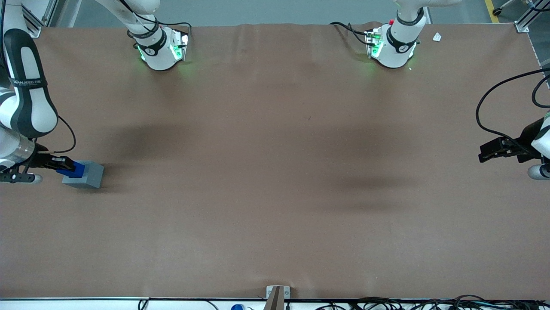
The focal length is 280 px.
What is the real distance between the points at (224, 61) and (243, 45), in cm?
11.6
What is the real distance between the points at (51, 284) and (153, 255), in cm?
34.9
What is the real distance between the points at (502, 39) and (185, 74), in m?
1.481
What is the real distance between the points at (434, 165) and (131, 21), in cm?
128.1
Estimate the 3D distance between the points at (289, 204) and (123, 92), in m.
0.884
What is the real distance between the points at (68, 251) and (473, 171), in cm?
154.9
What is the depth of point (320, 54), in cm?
130.1
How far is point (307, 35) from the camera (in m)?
1.335
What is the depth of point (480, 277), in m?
0.966
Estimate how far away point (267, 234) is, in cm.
103.2
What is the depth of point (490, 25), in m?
1.351
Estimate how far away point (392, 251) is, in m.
0.999
